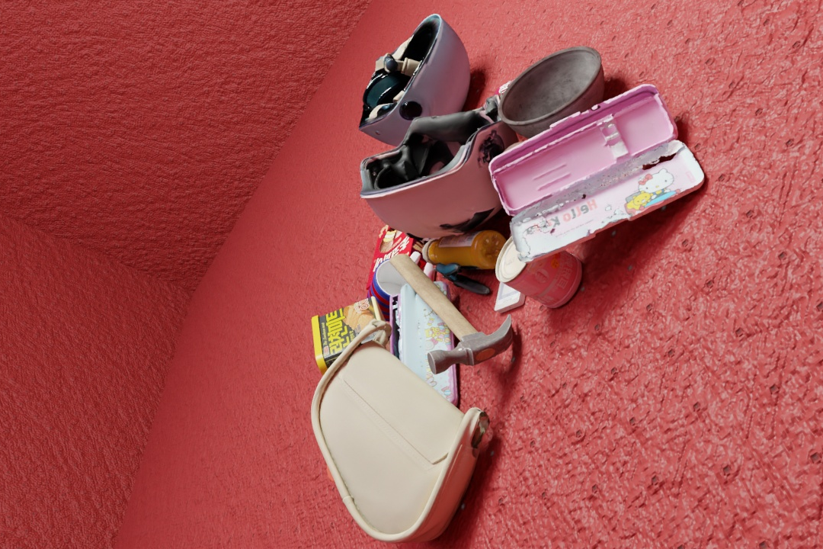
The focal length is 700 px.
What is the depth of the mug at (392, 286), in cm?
112.0
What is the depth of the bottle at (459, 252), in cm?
101.1
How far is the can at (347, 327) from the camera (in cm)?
103.7
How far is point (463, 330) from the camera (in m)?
0.92
